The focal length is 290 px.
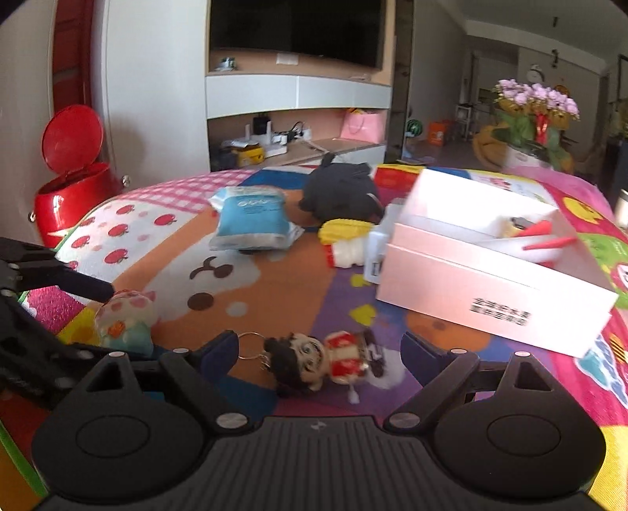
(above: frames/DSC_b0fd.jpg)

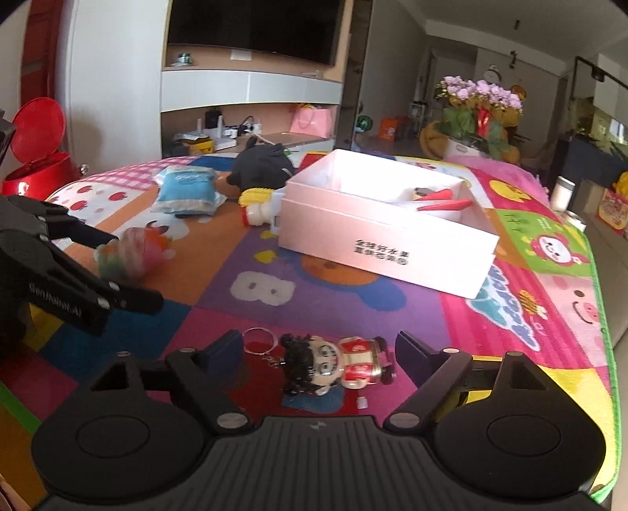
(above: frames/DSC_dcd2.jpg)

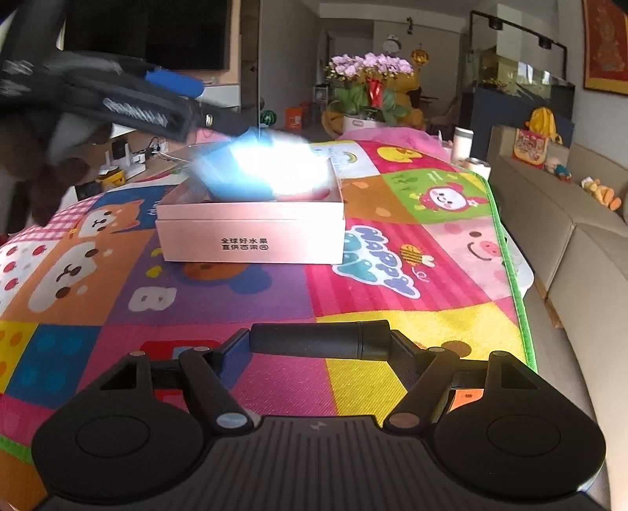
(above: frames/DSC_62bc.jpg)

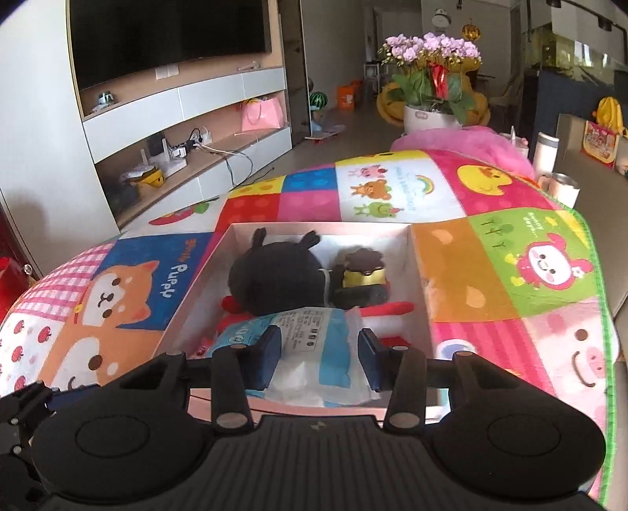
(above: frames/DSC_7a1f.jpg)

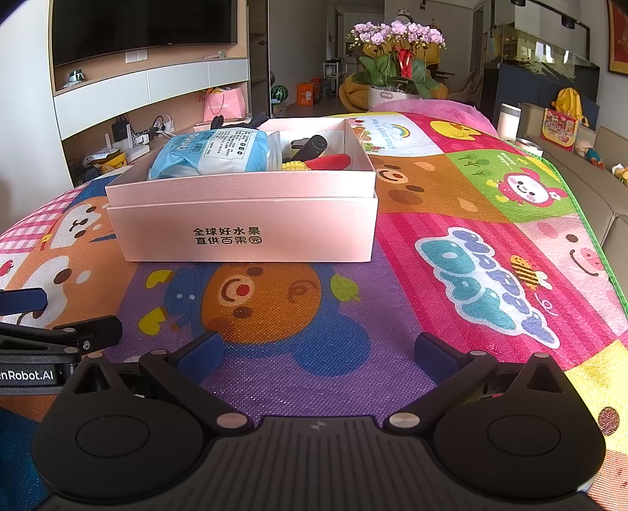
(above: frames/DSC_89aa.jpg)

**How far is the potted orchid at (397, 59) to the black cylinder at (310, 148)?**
Close to 107.9 cm.

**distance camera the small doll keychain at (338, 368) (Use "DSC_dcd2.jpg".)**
It's 14.5 cm away.

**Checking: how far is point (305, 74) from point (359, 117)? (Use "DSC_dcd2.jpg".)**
Around 95.4 cm.

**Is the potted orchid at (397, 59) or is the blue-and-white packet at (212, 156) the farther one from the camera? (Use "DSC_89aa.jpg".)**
The potted orchid is further.

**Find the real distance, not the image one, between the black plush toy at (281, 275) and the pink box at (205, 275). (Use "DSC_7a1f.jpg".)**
Somewhere around 7.5 cm.

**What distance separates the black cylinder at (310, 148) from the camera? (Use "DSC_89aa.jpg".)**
Roughly 24.1 cm from the viewpoint.

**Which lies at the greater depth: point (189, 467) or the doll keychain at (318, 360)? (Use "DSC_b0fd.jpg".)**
The more distant is the doll keychain at (318, 360).

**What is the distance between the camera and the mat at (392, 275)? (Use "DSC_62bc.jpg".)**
I'd estimate 30.9 cm.

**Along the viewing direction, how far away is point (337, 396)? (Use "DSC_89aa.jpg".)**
Approximately 13.1 cm.

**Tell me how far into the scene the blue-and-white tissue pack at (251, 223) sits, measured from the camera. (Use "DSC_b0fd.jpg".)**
The blue-and-white tissue pack at (251, 223) sits about 26.4 cm away.

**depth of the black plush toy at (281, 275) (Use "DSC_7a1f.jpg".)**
Estimated at 24.6 cm.

